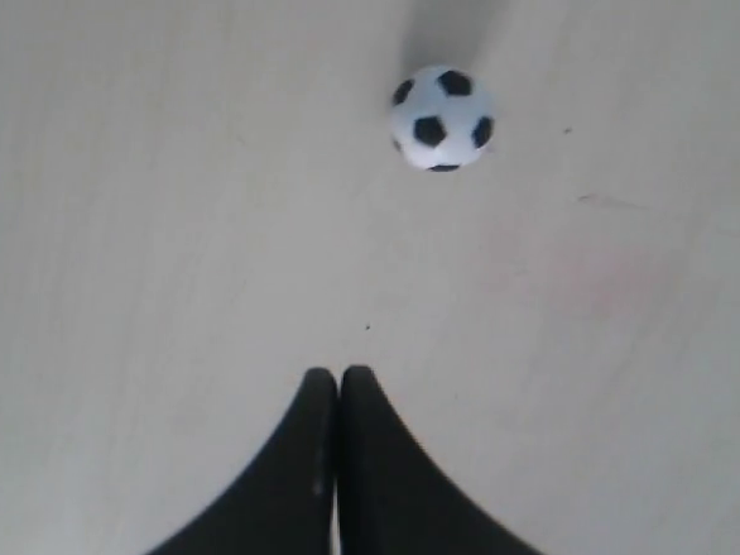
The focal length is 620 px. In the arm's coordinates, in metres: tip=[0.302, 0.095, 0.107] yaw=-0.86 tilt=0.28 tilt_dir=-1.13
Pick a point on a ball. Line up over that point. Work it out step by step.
Ball: at (442, 118)
Going straight down, the gripper lands at: (250, 200)
Error right in the picture ≈ 0.056 m
Error up in the picture ≈ 0.035 m
Picture right, in the arm's axes = (cos(yaw), sin(yaw)) = (cos(-0.86), sin(-0.86)) = (0.652, -0.758)
Picture up, in the arm's axes = (-sin(yaw), cos(yaw)) = (0.758, 0.652)
Move = error right × picture right + error up × picture up = 0.056 × (0.652, -0.758) + 0.035 × (0.758, 0.652) = (0.063, -0.020) m
Target = tip + move = (0.302, 0.095) + (0.063, -0.020) = (0.365, 0.075) m
Distance to move = √(0.063² + (-0.020)²) = 0.066 m
Lined up before moving (within 0.02 m)? 0.066 ≥ 0.02, so no
